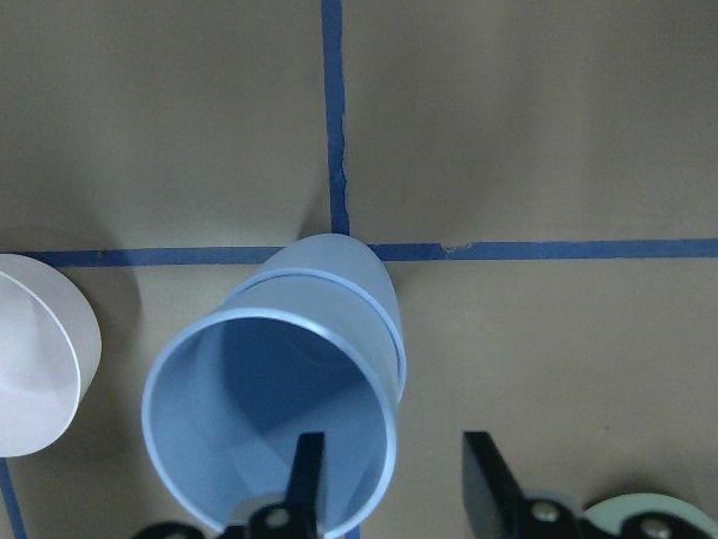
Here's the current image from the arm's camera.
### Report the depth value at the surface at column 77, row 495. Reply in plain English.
The camera depth at the surface at column 77, row 495 is 37.7 cm.

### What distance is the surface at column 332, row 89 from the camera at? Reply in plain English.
Seen from the camera, the surface at column 332, row 89 lies at a depth of 27.7 cm.

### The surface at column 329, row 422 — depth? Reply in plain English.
The camera is separated from the surface at column 329, row 422 by 23.5 cm.

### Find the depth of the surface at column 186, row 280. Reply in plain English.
The camera depth at the surface at column 186, row 280 is 31.7 cm.

